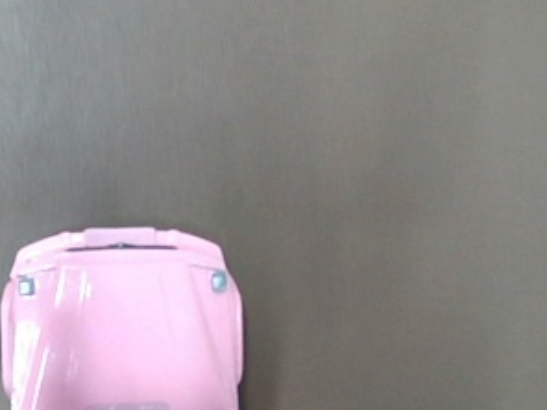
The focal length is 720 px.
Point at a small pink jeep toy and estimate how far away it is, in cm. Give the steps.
Position in the image: (121, 320)
Edge pixels: (2, 380), (241, 363)
Size in the image = √((241 - 2)² + (380 - 363)²) = 240 px
Real size ≈ 4.8 cm
Distance from the camera = focal length · real size / size in the image = 720 · 4.8 / 240 = 14.4 cm
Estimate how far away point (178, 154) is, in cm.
17.0
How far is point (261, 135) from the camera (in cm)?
17.1
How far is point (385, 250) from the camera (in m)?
0.175
